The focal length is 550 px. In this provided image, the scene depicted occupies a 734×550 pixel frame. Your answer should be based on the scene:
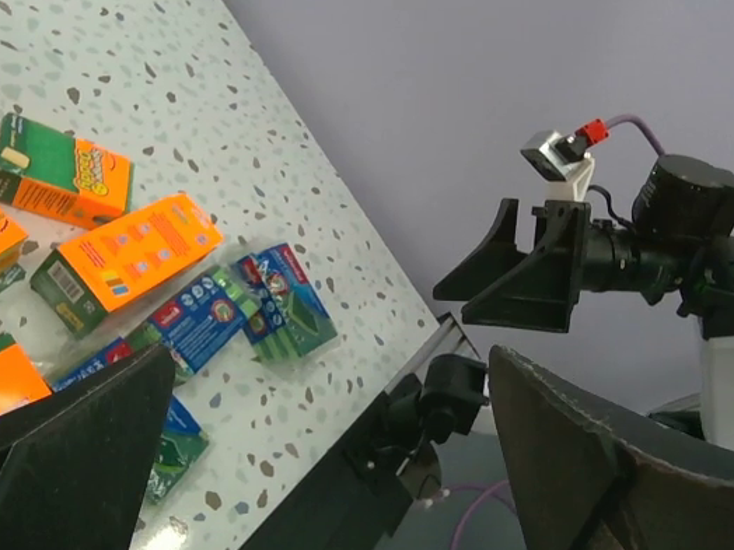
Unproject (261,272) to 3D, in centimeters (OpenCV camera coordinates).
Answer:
(-11.7, -0.3, 60.0)

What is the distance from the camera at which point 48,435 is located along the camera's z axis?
0.09 m

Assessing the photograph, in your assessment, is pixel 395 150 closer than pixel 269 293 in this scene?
No

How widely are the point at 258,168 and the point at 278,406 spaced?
1.160ft

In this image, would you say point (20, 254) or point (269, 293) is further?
point (269, 293)

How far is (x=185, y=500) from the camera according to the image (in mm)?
493

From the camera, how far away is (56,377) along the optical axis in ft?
1.48

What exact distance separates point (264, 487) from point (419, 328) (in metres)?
0.41

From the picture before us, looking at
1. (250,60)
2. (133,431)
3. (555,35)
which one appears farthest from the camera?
(250,60)

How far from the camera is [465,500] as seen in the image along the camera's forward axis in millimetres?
759

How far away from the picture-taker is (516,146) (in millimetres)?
822

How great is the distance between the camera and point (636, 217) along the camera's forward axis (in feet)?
1.48

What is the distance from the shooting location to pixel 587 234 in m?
0.41

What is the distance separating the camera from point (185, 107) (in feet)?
2.43

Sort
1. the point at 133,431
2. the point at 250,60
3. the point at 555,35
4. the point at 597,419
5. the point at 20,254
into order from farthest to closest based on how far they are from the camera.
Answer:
the point at 250,60, the point at 555,35, the point at 20,254, the point at 133,431, the point at 597,419

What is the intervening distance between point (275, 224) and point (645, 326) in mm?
572

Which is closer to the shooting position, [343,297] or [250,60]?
[343,297]

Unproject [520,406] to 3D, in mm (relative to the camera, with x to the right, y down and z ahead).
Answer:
(33, 29, 120)

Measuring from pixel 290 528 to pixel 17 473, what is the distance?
0.53 m

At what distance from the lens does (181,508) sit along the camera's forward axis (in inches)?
19.17

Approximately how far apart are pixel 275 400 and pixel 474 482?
13.93 inches

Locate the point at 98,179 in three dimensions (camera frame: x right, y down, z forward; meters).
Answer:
(-0.263, -0.093, 0.526)

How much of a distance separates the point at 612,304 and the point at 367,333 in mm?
381
